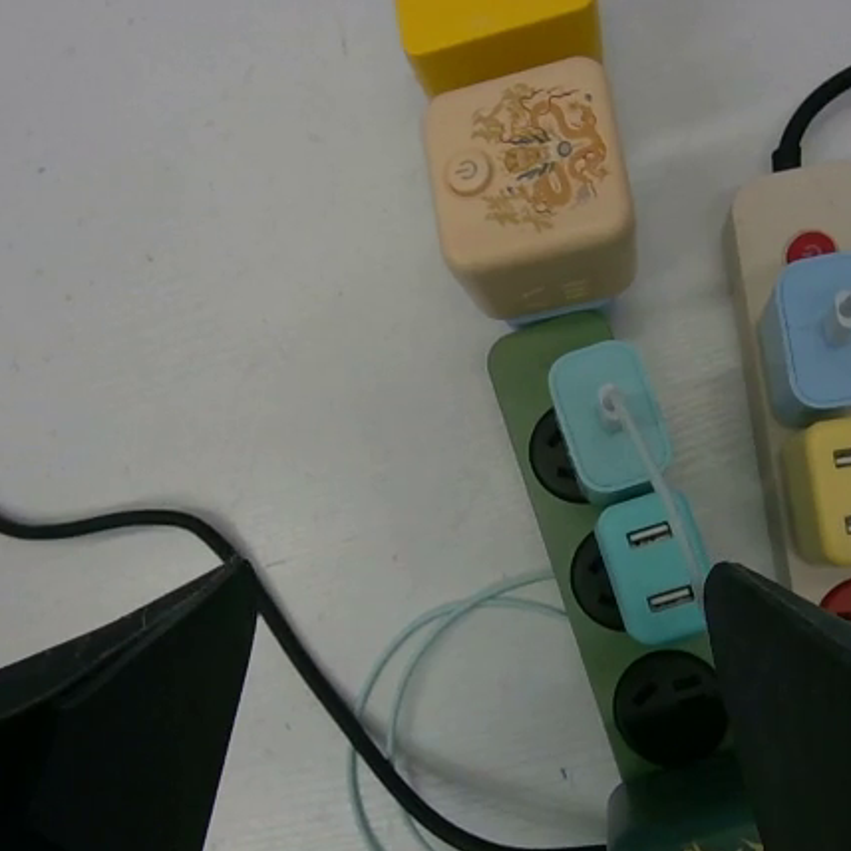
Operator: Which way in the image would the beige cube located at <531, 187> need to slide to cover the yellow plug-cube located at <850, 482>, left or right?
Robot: Right.
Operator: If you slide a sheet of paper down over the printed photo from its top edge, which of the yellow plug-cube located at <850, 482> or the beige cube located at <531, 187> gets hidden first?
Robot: The beige cube.
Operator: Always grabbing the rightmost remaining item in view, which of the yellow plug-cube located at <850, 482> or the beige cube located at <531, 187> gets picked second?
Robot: The beige cube.
